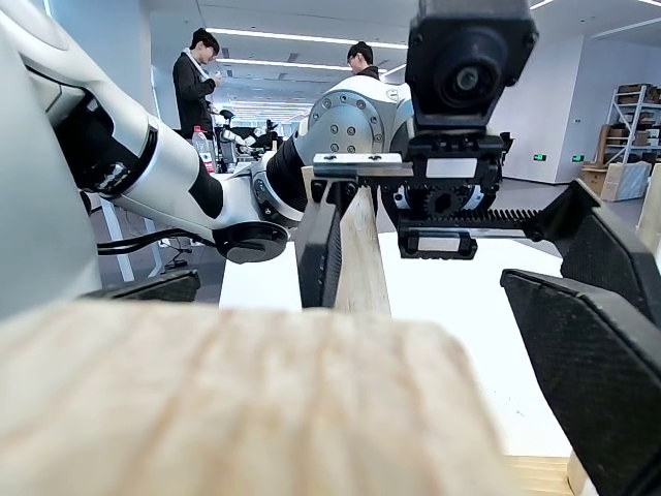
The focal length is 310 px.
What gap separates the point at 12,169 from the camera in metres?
0.165

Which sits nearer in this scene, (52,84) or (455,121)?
(455,121)

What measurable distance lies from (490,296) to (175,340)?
55.2 cm

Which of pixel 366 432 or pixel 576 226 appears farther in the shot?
pixel 576 226

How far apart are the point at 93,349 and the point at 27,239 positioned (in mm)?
202

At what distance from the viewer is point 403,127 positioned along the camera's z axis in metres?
0.203

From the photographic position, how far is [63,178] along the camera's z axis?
0.672ft

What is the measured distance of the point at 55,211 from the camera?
197mm

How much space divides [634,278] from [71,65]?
1.065ft

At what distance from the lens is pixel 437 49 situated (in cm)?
11.3

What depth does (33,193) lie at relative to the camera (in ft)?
0.590

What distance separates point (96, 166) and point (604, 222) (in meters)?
0.308

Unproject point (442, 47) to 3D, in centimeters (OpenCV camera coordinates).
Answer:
(3.5, -7.7, 11.3)

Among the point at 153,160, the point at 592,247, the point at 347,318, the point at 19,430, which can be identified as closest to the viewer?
the point at 19,430

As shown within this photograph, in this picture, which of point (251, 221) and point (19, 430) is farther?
point (251, 221)

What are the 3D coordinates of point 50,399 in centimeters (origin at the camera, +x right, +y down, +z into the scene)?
(-3.3, 1.6, 3.6)

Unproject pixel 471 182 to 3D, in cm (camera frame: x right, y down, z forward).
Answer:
(5.6, -3.5, 13.9)

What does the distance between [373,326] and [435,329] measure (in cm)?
1.3

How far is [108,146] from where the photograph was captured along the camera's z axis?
234 millimetres

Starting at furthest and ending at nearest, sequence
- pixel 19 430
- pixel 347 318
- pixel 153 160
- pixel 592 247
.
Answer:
pixel 153 160 → pixel 592 247 → pixel 347 318 → pixel 19 430

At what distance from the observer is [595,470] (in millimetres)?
58

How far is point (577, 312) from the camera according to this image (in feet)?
0.201

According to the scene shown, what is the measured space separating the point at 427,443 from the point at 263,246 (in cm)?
29.2
